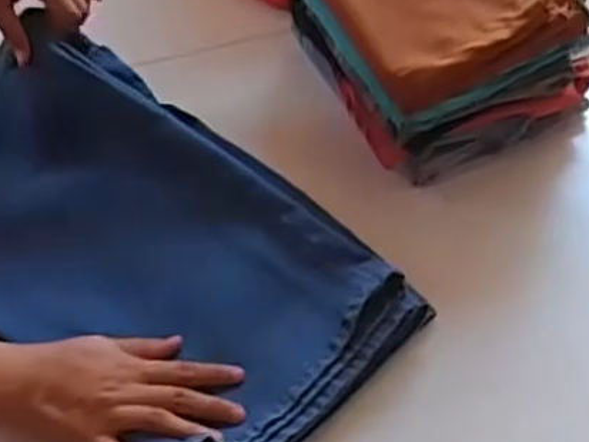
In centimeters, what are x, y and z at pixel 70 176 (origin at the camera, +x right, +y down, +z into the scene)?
(-19.6, -3.8, 77.4)

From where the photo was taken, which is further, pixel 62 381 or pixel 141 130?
pixel 141 130

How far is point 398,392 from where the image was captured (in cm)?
68.0

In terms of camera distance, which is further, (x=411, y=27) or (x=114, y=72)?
(x=114, y=72)

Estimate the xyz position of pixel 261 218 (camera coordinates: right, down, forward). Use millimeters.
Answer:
(-27, -1, 722)

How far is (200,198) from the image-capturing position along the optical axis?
29.10 inches

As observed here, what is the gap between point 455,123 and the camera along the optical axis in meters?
0.74

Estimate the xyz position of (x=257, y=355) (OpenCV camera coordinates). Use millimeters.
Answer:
(-29, 108, 661)

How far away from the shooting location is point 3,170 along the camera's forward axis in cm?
79.4

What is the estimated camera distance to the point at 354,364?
24.66 inches

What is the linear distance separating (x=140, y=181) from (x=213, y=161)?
0.221 feet

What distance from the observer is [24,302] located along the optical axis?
72.2cm

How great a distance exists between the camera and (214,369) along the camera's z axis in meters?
0.65

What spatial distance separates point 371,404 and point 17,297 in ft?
1.01

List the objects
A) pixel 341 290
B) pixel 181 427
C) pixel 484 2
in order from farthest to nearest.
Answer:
1. pixel 484 2
2. pixel 341 290
3. pixel 181 427

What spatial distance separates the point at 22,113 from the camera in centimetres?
80.9

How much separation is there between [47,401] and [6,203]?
23.1 centimetres

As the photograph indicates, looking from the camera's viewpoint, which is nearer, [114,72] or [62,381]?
[62,381]

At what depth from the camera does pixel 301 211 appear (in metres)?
0.72

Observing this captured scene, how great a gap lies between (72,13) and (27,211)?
0.608 feet

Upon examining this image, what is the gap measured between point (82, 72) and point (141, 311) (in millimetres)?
232

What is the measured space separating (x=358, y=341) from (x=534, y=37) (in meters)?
0.30

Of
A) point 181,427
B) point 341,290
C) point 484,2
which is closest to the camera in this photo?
point 181,427
